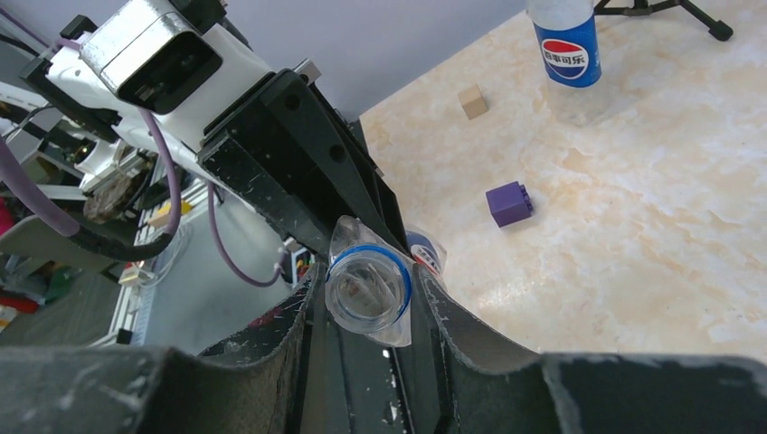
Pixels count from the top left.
(1) Suppose the bottle at (568, 68) gets flicked horizontally so it leaves the picture as soon as possible. Does it go right or left?
Solution: Right.
(2) With y growing downward, would a filter keeping objects whose y is greater than the y of the purple cube at (509, 203) keep the bottle at (568, 68)?
Solution: No.
